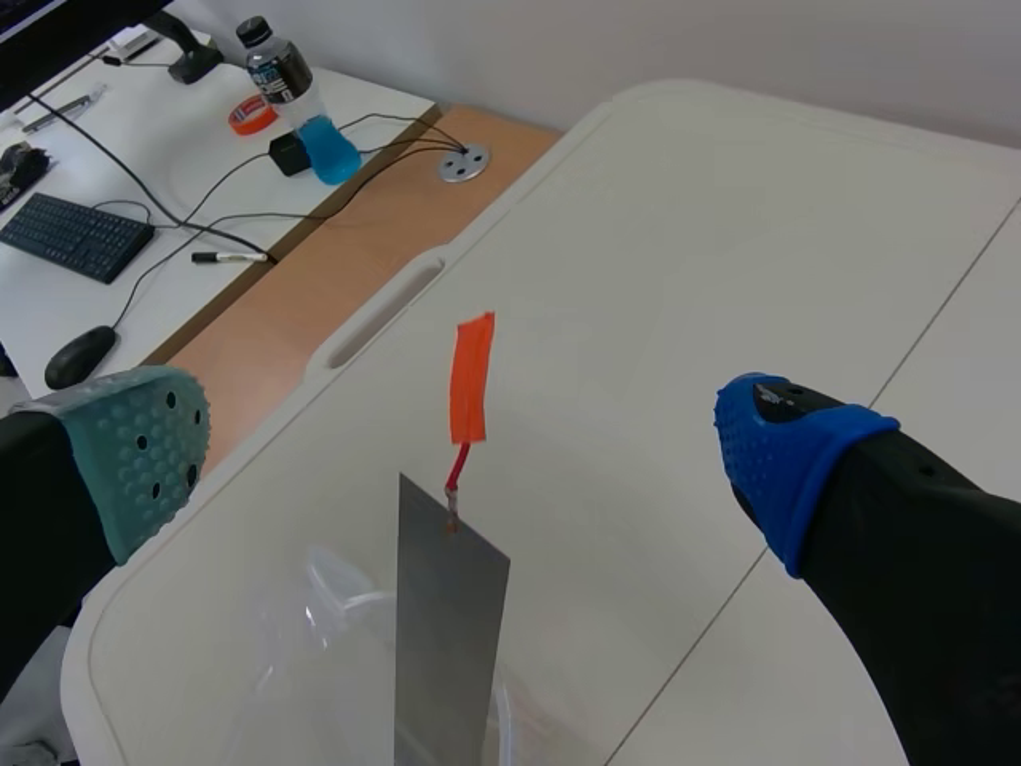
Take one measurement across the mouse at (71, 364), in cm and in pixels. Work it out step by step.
Real size ~ 10.6 cm
Edge pixels: (50, 386), (110, 327)
Apparent size = sqrt((110 - 50)**2 + (386 - 327)**2) = 84 px
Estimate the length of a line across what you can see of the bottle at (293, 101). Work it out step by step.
Real size ~ 6.3 cm
Edge pixels: (277, 112), (316, 86)
Apparent size = sqrt((316 - 277)**2 + (112 - 86)**2) = 47 px
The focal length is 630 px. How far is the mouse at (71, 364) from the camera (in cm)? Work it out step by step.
Distance from the camera = focal length * real size / apparent size = 630 * 10.6 / 84 = 79.5 cm
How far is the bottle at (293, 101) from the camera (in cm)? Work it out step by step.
Distance from the camera = focal length * real size / apparent size = 630 * 6.3 / 47 = 84.4 cm
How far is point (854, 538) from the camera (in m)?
0.085
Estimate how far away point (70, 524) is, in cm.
8.4
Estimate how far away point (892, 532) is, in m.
0.078
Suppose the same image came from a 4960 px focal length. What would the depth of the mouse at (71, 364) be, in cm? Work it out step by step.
Distance from the camera = focal length * real size / apparent size = 4960 * 10.6 / 84 = 625.9 cm
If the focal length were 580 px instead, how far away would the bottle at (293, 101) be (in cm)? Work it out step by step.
Distance from the camera = focal length * real size / apparent size = 580 * 6.3 / 47 = 77.7 cm
